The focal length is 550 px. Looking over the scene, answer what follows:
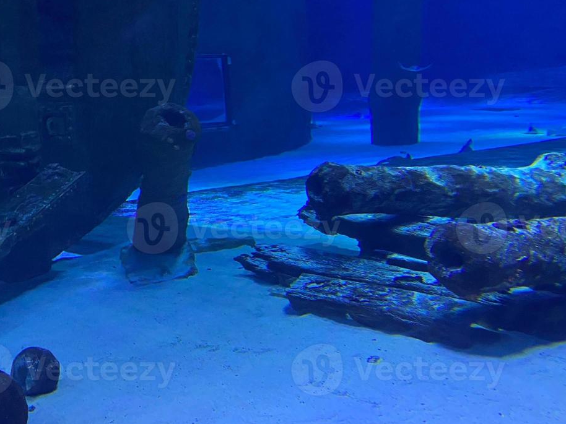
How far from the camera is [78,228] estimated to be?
645 cm

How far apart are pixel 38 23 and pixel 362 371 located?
192 inches

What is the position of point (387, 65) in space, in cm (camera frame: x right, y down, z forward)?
(331, -458, 1756)

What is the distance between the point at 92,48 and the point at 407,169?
3652mm

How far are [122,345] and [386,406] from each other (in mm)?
2225

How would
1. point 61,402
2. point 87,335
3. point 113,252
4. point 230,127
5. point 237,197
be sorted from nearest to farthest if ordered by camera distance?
1. point 61,402
2. point 87,335
3. point 113,252
4. point 237,197
5. point 230,127

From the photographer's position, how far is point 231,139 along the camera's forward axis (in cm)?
1643

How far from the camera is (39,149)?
5.85 meters

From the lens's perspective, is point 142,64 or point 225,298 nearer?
point 225,298

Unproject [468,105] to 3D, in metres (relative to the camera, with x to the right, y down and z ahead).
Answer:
(10.34, -5.91, 30.71)

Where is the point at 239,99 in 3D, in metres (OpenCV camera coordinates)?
(-1.26, -3.32, 16.71)

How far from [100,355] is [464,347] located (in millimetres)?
2735

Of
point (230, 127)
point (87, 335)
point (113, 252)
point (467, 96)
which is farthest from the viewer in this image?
point (467, 96)

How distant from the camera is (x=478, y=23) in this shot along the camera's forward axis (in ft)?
109

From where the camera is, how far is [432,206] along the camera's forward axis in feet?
17.5

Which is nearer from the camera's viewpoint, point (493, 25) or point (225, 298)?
point (225, 298)

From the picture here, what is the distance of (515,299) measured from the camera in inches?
159

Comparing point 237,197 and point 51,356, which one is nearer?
point 51,356

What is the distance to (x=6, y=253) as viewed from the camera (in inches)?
197

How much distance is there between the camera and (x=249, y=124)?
1690cm

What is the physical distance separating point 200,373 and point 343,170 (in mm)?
2257

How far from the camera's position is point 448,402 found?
125 inches

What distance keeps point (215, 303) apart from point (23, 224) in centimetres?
185
